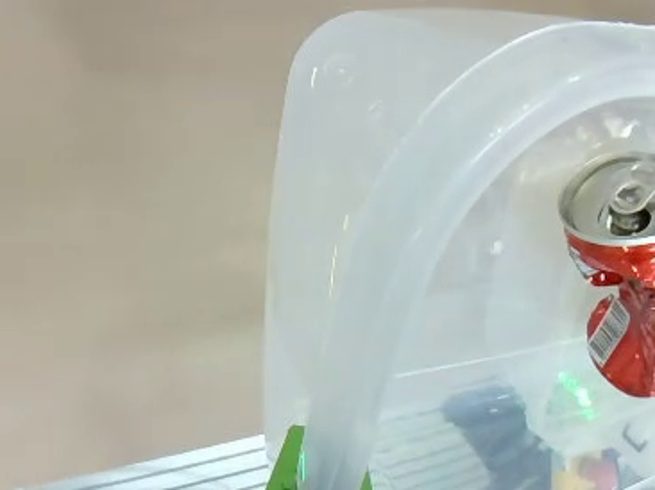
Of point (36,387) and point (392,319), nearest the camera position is point (392,319).
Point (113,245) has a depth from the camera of 34.3 cm.
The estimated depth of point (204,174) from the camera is 34.4 cm.
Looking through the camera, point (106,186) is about 32.5 cm away.
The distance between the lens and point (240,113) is 33.7 cm.
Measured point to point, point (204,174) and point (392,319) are 25.3 cm apart.
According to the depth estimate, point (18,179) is 30.4 cm from the camera.
